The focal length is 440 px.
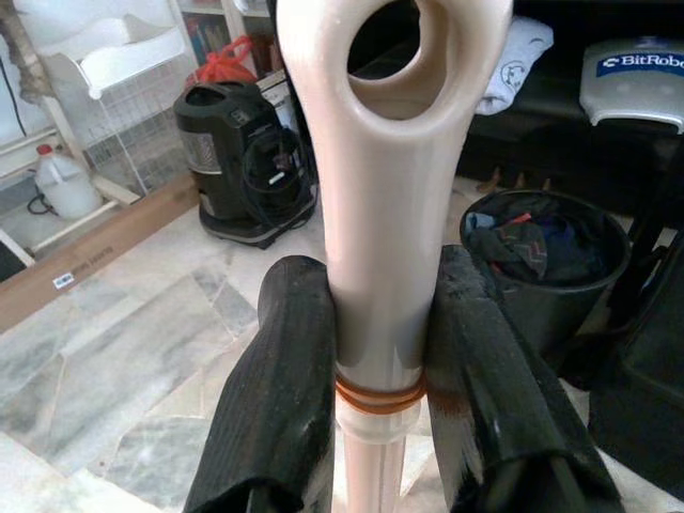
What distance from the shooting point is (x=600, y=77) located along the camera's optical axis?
748 millimetres

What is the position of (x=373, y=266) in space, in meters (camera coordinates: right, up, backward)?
(0.005, -0.002, -0.073)

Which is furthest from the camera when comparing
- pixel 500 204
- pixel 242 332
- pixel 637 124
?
pixel 242 332

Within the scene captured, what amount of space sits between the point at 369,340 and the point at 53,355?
123.6cm

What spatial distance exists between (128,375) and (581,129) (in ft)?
3.466

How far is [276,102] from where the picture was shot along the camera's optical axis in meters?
1.382

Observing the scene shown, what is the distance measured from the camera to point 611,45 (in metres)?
0.788

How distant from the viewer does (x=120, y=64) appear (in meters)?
1.214

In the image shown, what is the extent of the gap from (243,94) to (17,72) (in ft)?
2.513

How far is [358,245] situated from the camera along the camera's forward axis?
71 mm

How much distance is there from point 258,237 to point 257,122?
0.308 metres

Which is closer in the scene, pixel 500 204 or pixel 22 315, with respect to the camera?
pixel 500 204

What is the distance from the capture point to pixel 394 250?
2.80 inches

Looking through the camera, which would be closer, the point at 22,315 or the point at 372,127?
the point at 372,127

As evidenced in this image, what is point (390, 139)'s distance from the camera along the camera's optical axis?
6.2cm

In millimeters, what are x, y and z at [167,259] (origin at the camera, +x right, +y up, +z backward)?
(-520, -14, -1275)

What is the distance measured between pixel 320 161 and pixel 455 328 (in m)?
0.035

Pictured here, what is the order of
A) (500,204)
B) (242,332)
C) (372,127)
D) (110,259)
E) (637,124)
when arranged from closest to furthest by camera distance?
1. (372,127)
2. (637,124)
3. (500,204)
4. (242,332)
5. (110,259)

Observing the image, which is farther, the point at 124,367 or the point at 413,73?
the point at 124,367

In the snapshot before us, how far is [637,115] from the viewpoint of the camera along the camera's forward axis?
677 millimetres

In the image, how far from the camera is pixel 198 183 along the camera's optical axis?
119.7 cm

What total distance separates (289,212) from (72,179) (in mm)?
747

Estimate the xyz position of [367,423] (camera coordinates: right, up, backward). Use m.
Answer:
(0.005, -0.040, -0.102)
